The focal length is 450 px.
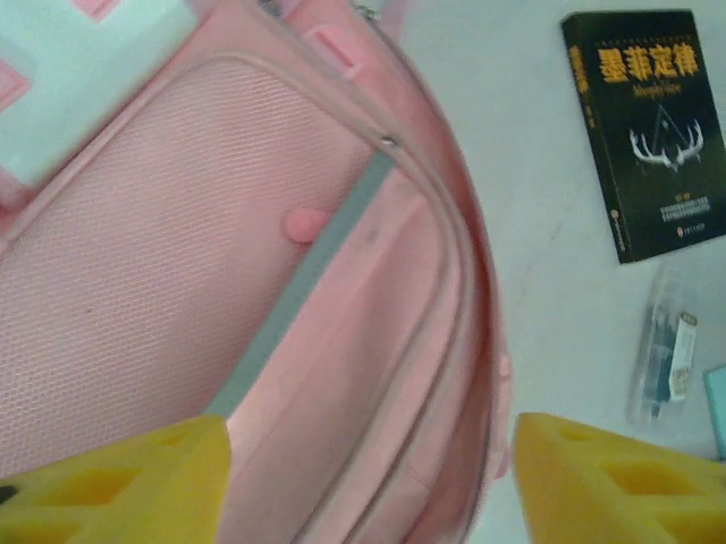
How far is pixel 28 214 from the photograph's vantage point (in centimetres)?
16.2

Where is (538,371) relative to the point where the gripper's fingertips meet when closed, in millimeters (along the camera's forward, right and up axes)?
(231, 126, -38)

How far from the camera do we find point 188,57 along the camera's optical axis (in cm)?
18.9

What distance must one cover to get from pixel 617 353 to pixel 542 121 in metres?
0.193

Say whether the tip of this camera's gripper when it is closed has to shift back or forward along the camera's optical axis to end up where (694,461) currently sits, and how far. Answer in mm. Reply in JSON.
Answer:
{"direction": "back", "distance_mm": 24}

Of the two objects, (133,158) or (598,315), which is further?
(598,315)

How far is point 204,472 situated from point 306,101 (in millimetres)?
160

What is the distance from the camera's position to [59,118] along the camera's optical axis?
0.174 meters

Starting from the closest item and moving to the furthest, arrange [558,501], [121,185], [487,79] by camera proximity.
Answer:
1. [558,501]
2. [121,185]
3. [487,79]

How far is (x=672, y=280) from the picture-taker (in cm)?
38.5

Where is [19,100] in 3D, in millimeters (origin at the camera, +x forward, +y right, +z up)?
(169, -132, 66)

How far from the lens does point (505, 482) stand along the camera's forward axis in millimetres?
306

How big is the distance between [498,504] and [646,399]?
0.157m

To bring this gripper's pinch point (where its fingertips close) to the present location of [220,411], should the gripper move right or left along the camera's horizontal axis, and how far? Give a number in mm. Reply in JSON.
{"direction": "left", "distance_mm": 54}

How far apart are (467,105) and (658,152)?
0.183 m

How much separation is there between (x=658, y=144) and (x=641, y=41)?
3.60 inches

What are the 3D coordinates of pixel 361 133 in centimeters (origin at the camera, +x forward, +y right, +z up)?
(19.9, -0.1, 6.2)

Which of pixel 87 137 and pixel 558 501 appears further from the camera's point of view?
pixel 87 137

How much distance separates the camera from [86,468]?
0.233 ft

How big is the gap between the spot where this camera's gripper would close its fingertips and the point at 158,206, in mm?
132

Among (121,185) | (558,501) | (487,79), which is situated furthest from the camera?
(487,79)

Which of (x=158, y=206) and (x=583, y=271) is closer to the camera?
(x=158, y=206)

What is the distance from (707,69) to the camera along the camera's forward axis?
431 mm

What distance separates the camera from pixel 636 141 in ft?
1.207

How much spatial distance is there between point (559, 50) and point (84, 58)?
0.342 m

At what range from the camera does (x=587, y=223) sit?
0.356 m

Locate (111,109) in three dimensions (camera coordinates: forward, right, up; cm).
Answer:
(18.0, -10.3, 6.6)
